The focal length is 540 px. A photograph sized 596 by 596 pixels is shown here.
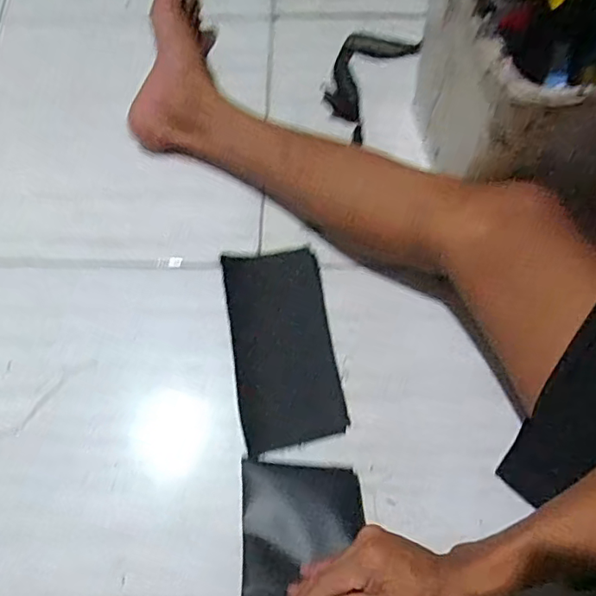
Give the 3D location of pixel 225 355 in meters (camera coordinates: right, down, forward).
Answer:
(-0.080, 0.066, 0.584)

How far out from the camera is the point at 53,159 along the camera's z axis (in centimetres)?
69.7

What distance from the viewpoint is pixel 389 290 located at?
2.047 feet

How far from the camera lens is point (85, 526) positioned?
52.2 cm

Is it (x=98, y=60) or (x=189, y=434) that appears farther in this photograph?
(x=98, y=60)

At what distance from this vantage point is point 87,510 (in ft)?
1.737

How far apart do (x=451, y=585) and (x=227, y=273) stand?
1.295 ft

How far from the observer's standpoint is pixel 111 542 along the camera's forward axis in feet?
1.692

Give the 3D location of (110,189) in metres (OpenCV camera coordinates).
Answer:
(-0.234, -0.131, 0.677)

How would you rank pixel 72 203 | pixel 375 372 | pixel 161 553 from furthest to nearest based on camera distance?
pixel 72 203 > pixel 375 372 > pixel 161 553

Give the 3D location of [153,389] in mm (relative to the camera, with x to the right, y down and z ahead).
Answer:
(-160, 104, 582)

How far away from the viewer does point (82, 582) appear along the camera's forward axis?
49.6cm

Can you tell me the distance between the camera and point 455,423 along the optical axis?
22.02 inches

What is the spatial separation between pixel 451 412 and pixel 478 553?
17.6 cm

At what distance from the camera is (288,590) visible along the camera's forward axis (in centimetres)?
44.0

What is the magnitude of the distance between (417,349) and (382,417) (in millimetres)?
86

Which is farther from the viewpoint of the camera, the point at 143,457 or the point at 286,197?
the point at 286,197

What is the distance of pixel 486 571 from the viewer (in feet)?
1.241

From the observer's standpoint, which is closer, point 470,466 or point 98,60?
point 470,466

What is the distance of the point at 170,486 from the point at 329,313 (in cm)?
25.7

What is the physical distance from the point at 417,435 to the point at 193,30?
56.1 cm

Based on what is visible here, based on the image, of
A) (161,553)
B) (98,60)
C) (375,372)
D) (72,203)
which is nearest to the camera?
(161,553)

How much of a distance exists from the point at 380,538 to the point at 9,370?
0.443 metres
